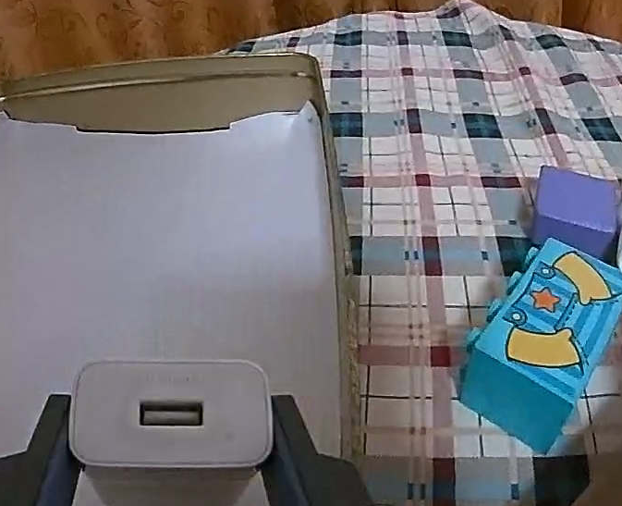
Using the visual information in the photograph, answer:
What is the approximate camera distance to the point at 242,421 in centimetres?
10.7

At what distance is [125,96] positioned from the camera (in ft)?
0.990

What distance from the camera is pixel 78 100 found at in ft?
0.982

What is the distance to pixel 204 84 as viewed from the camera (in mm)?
300

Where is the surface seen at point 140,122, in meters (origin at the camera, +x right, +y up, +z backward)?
(-0.095, 0.075, -0.308)

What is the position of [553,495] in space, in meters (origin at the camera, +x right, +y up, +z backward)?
(0.082, -0.075, -0.160)

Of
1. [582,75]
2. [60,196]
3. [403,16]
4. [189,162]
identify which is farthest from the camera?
[403,16]

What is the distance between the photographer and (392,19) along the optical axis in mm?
420

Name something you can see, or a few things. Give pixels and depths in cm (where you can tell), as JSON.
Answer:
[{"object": "checked tablecloth", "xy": [484, 70], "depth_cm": 35.4}, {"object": "tray", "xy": [332, 181]}, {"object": "purple cube", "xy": [574, 209], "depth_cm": 23.0}, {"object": "blue printed block", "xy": [544, 349], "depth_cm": 16.5}, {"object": "white USB charger block", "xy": [165, 423], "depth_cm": 10.6}]

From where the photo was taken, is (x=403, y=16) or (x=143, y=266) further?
(x=403, y=16)

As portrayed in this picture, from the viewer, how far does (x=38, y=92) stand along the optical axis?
293 millimetres

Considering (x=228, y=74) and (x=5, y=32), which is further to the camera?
(x=5, y=32)

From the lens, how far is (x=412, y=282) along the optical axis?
0.762 ft

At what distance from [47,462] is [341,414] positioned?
0.103 metres

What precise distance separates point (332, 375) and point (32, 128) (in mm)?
232

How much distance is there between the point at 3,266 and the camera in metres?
0.227

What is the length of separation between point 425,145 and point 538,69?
0.129 m

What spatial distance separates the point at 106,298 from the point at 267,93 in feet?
0.482
